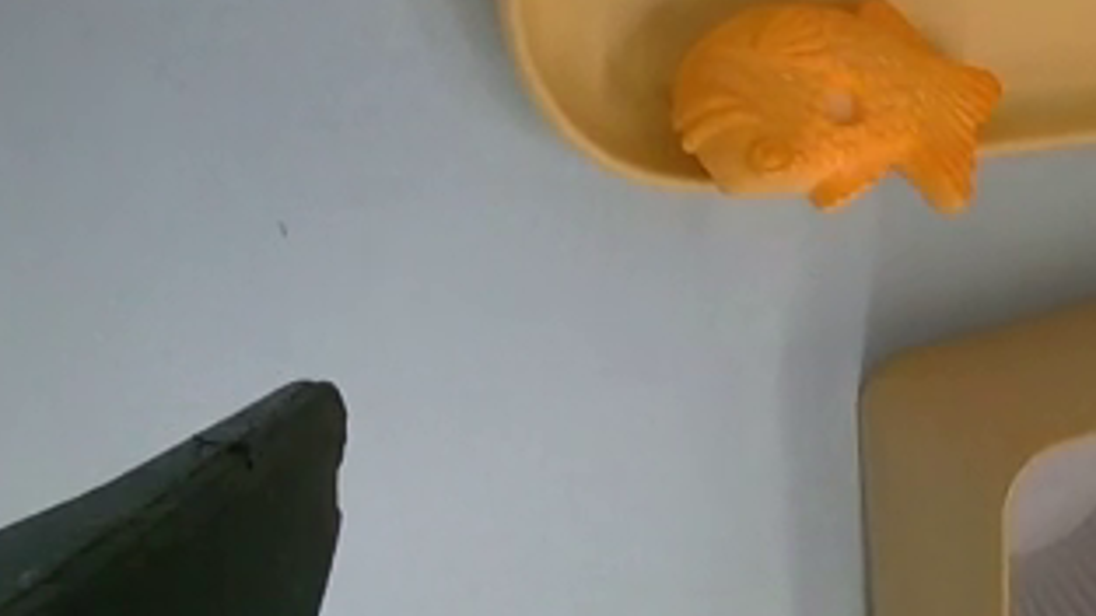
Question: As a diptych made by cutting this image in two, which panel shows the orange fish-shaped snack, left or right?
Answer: right

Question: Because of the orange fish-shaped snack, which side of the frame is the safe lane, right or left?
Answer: left

